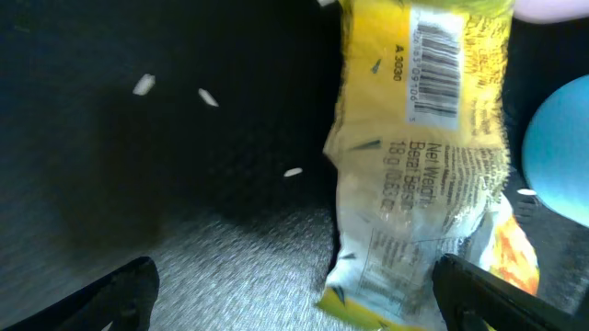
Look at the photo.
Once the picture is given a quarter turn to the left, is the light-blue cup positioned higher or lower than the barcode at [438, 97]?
higher
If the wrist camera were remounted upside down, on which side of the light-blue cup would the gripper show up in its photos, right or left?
right
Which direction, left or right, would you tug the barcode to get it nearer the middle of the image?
left
